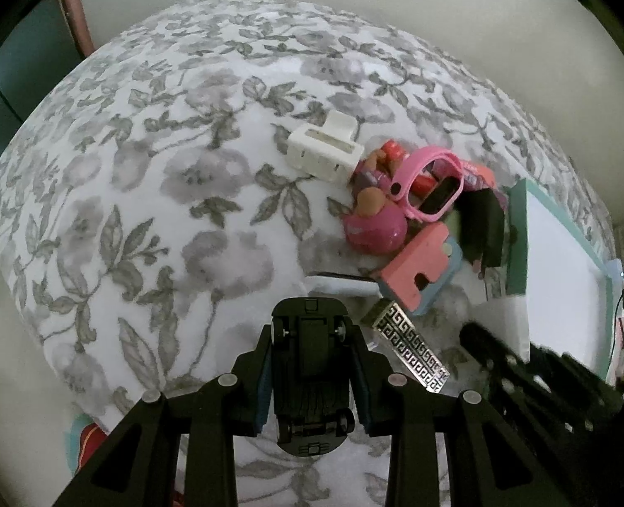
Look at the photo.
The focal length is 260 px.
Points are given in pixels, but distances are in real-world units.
Straight-line distance, the point at (142, 365) to the point at (176, 245): 8.9 cm.
Straight-line distance, the point at (371, 289) to the point at (249, 114): 18.9 cm.
Straight-line distance, the point at (246, 192) to the point at (266, 172): 2.3 cm.
Measured from the camera, the closer of the point at (142, 365) and the point at (249, 114) is the point at (142, 365).
